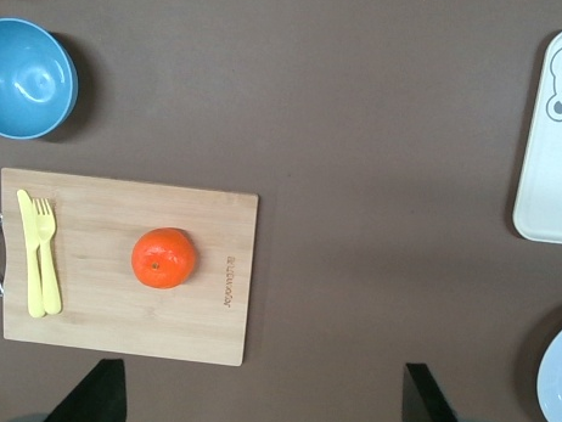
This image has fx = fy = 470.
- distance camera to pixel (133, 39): 58 cm.
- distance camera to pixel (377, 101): 59 cm.
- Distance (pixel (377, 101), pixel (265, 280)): 27 cm.
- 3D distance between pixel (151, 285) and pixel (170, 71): 27 cm.
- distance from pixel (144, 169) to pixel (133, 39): 16 cm.
